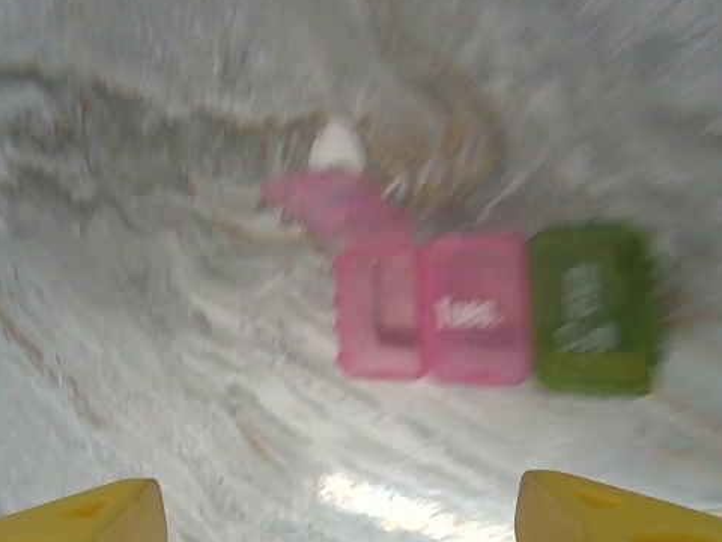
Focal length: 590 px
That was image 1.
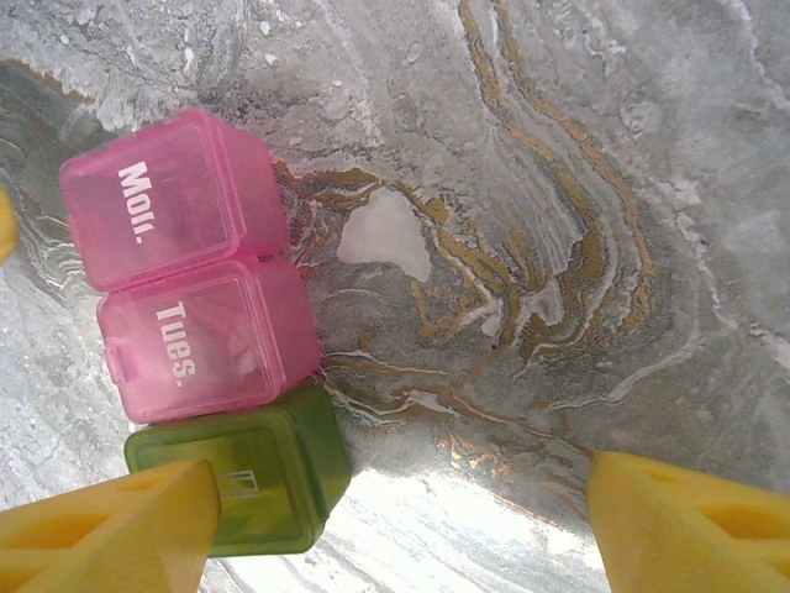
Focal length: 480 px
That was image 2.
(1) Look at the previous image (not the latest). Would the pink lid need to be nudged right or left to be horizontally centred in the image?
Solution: left
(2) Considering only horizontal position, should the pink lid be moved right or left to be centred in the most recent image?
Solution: right
